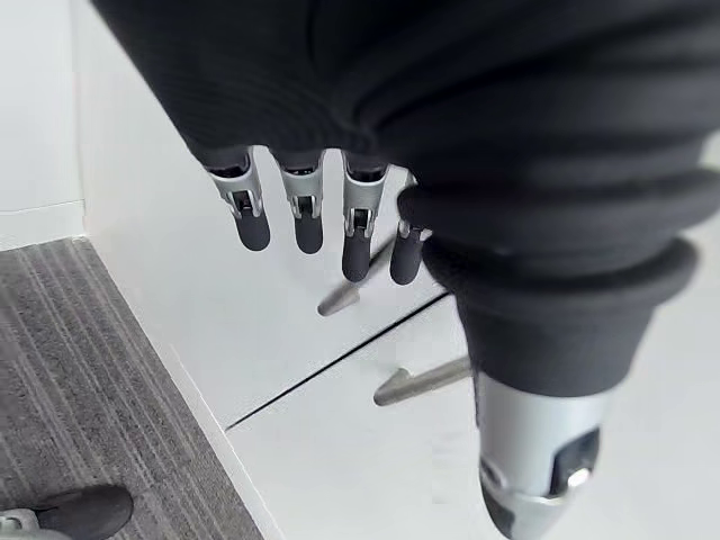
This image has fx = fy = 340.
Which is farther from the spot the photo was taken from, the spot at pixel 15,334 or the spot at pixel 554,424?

the spot at pixel 15,334

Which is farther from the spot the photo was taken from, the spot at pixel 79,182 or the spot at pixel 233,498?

the spot at pixel 233,498

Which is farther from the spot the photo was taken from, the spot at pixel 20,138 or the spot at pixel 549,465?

the spot at pixel 20,138

